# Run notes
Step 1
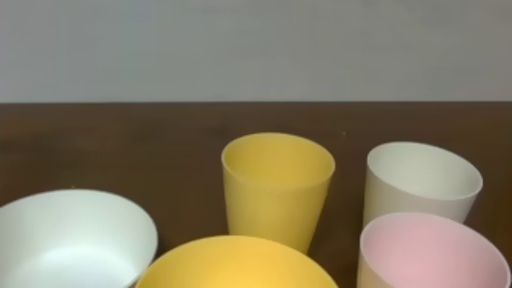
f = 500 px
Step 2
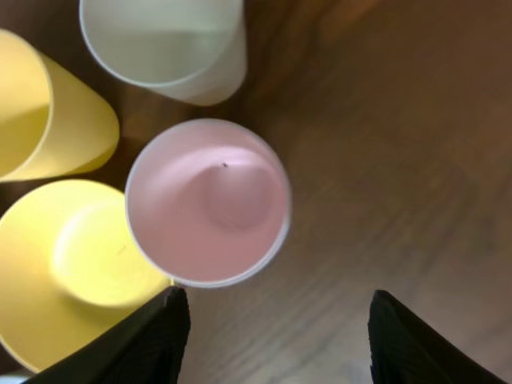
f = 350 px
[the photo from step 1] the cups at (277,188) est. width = 7.0 centimetres
